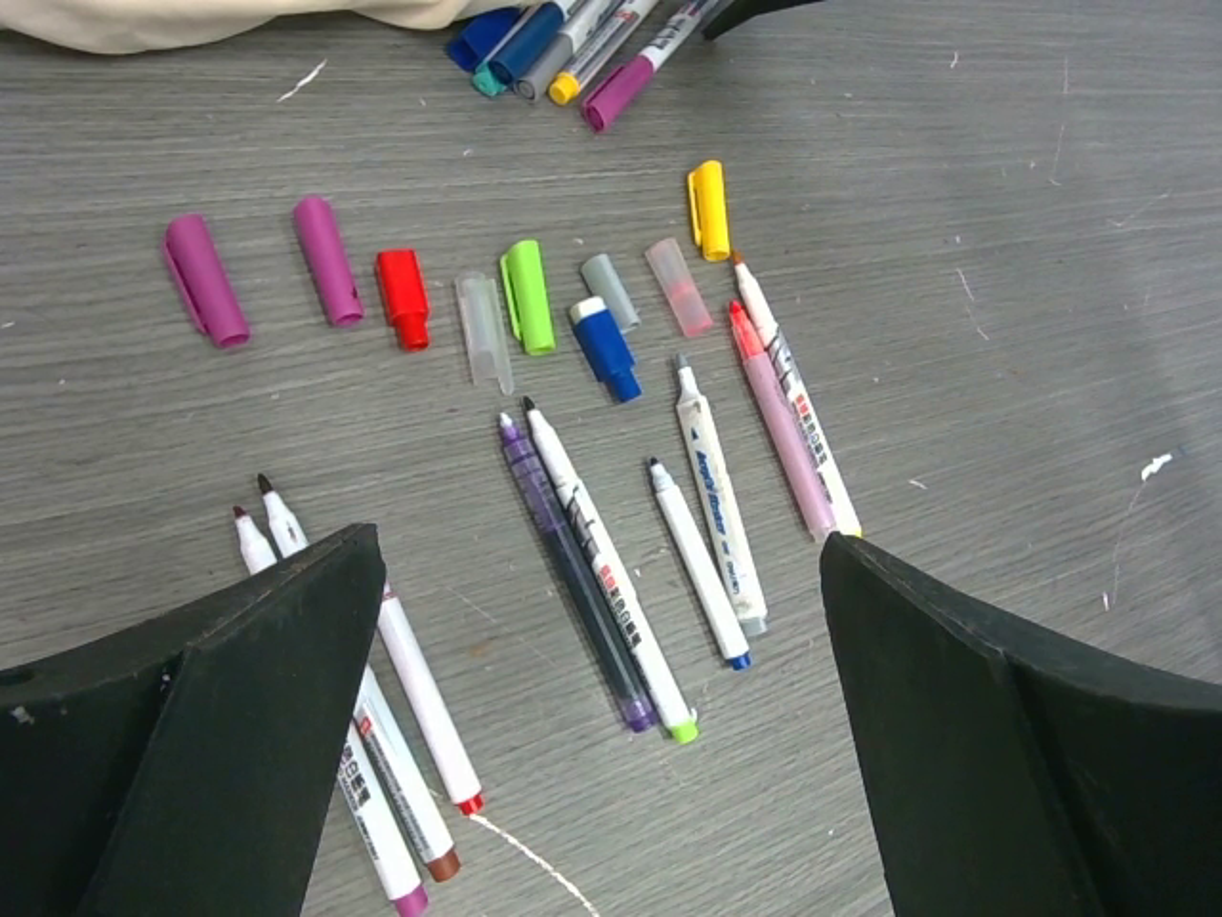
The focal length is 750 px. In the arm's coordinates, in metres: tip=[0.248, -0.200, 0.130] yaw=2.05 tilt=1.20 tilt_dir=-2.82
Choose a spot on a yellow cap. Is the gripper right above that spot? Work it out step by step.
Yellow cap: pixel (707, 182)
Going straight down, the gripper lands at: (473, 599)
Offset right in the picture: about 0.085 m
Offset up in the picture: about 0.175 m
Picture right, in the arm's axes = (cos(yaw), sin(yaw)) = (cos(2.05), sin(2.05)) = (-0.461, 0.887)
Picture up, in the arm's axes = (-sin(yaw), cos(yaw)) = (-0.887, -0.461)
Move = offset right * picture right + offset up * picture up = 0.085 * (-0.461, 0.887) + 0.175 * (-0.887, -0.461) = (-0.194, -0.005) m
Goal = tip + move = (0.248, -0.200) + (-0.194, -0.005) = (0.054, -0.205) m
Distance to move = sqrt((-0.194)^2 + (-0.005)^2) = 0.194 m
Lined up (within 0.02 m)? 0.194 >= 0.02, so no
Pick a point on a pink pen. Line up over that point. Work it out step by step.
Pink pen: pixel (808, 488)
Going straight down, the gripper lands at: (473, 599)
Offset right in the picture: about 0.131 m
Offset up in the picture: about 0.049 m
Picture right, in the arm's axes = (cos(yaw), sin(yaw)) = (cos(2.05), sin(2.05)) = (-0.461, 0.887)
Picture up, in the arm's axes = (-sin(yaw), cos(yaw)) = (-0.887, -0.461)
Move = offset right * picture right + offset up * picture up = 0.131 * (-0.461, 0.887) + 0.049 * (-0.887, -0.461) = (-0.104, 0.094) m
Goal = tip + move = (0.248, -0.200) + (-0.104, 0.094) = (0.144, -0.106) m
Distance to move = sqrt((-0.104)^2 + 0.094^2) = 0.140 m
Lined up before the move (within 0.02 m)? 0.140 >= 0.02, so no
